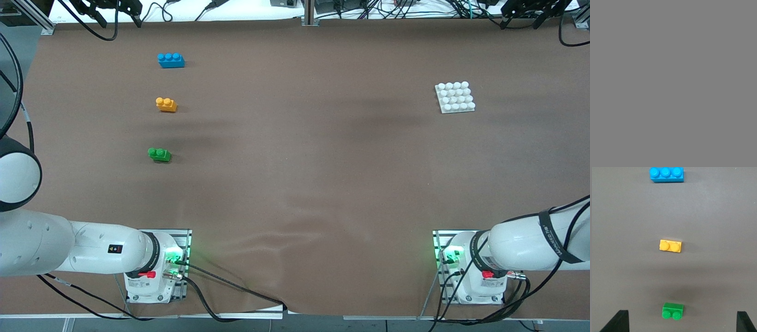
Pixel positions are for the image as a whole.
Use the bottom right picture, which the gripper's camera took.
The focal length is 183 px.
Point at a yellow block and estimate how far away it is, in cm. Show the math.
Location: (670, 245)
Edges: (659, 244), (681, 247)
Size in the image = sqrt((681 - 659)^2 + (247 - 244)^2) = 22 px
Actual size ≈ 6.5 cm
Depth = focal length * actual size / size in the image = 183 * 6.5 / 22 = 54.1 cm
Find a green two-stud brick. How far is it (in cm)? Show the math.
Location: (672, 311)
Edges: (662, 310), (682, 312)
Size in the image = sqrt((682 - 662)^2 + (312 - 310)^2) = 20 px
Actual size ≈ 6.3 cm
Depth = focal length * actual size / size in the image = 183 * 6.3 / 20 = 57.6 cm
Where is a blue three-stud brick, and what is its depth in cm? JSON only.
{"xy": [666, 174], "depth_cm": 51.5}
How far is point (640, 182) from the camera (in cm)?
55.8
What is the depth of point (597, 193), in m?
0.562
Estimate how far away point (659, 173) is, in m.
0.521
